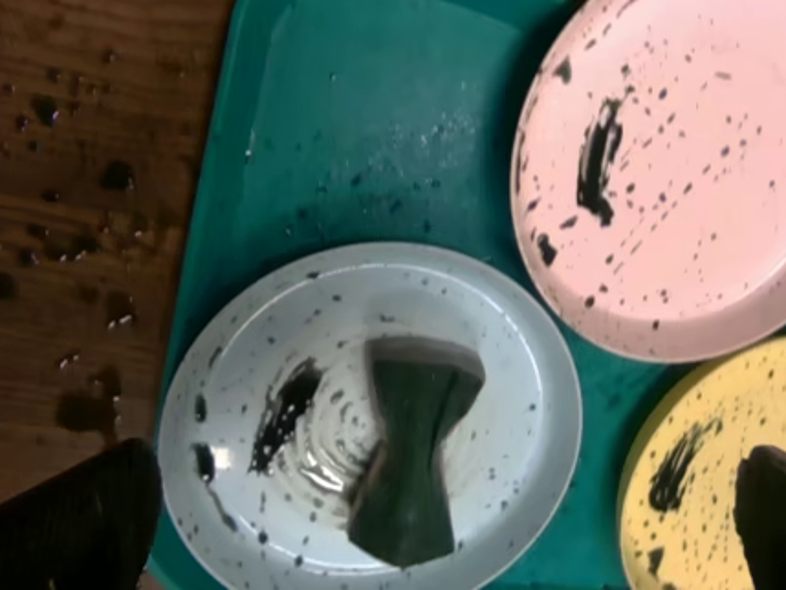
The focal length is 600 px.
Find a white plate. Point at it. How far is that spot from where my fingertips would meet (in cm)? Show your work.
Where the fingertips would meet: pixel (442, 472), depth ≈ 9.5 cm
White plate: pixel (350, 295), depth ≈ 26.3 cm
Forward = object depth - fingertip depth = 26.3 - 9.5 = 16.8 cm
Right of the fingertips ≈ -4.2 cm
Down from the fingertips ≈ -1.9 cm
Straight-line distance = √(forward² + right² + down²) = √(16.8² + (-4.2)² + (-1.9)²) = 17.4 cm
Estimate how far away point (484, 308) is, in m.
0.278
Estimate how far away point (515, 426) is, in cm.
29.6
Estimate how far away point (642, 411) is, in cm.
31.5
